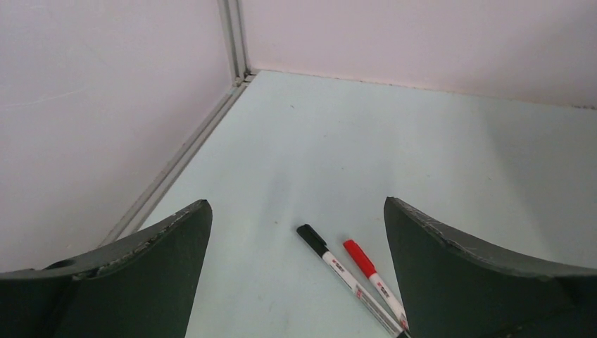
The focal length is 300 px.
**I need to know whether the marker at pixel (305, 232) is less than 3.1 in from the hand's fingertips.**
nope

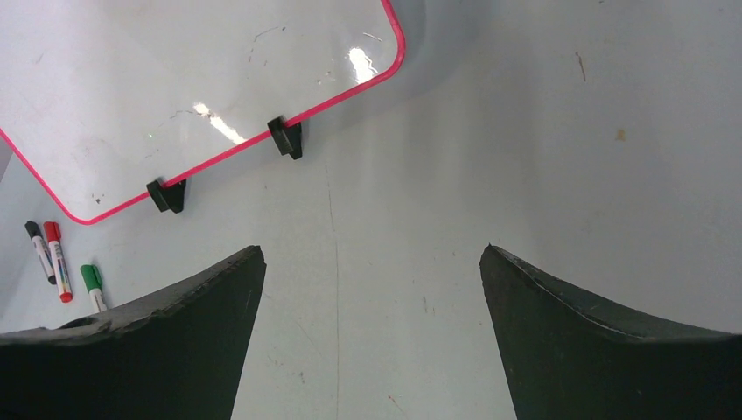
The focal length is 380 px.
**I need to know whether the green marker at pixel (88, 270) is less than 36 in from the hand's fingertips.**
yep

